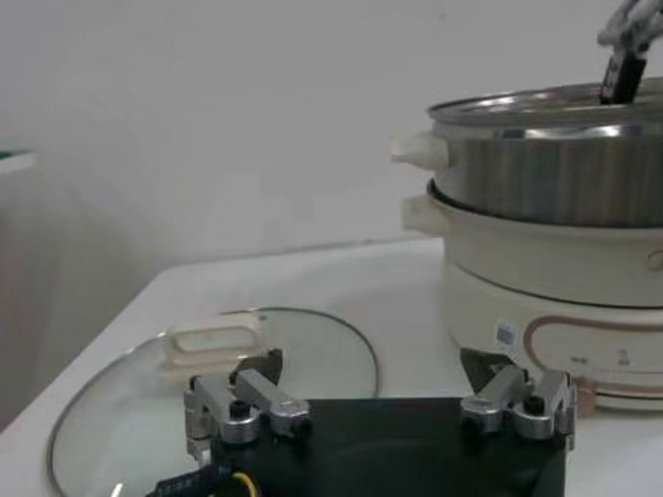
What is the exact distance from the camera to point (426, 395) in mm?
370

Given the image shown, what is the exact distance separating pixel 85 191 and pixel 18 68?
0.194 metres

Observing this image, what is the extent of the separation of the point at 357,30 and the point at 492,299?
452 millimetres

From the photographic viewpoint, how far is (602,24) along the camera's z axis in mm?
597

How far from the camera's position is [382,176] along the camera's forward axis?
69.1cm

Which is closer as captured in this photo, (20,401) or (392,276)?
(392,276)

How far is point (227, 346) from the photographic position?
0.405 metres

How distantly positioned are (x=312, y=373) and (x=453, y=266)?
0.534 ft

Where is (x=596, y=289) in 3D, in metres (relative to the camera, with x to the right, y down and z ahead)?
(0.177, 0.027, 0.287)

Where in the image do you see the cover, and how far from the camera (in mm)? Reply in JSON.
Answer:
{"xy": [137, 419], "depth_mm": 385}

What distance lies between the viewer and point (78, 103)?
2.233 feet

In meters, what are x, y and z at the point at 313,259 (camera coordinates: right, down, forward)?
(-0.026, 0.018, 0.693)

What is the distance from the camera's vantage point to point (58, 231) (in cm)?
75.0

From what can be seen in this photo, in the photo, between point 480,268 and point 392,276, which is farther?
point 392,276

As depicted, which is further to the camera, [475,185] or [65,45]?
[65,45]

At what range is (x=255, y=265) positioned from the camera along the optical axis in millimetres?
698

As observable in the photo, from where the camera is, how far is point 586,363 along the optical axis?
0.304 metres

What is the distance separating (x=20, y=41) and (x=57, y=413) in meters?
0.549
